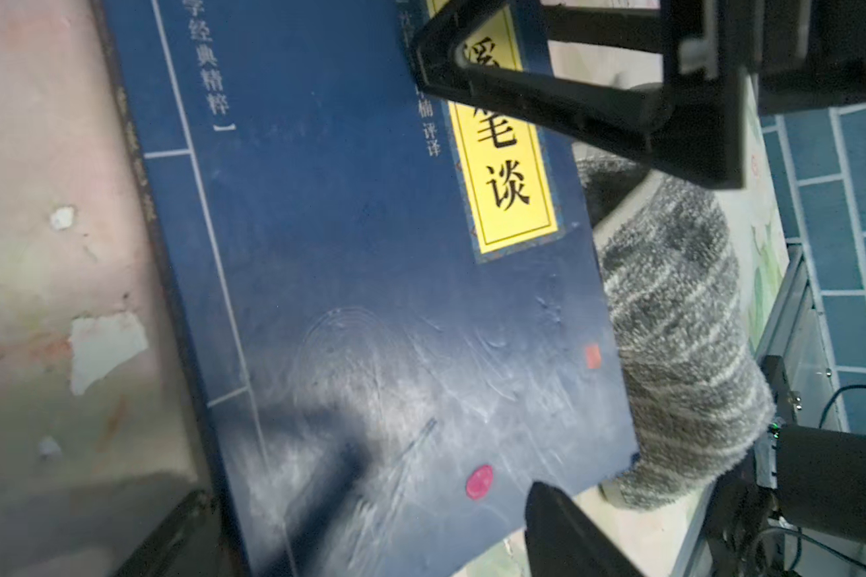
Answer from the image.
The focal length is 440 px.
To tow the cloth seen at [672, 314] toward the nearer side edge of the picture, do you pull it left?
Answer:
No
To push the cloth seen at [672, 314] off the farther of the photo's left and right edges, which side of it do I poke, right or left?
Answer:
Right
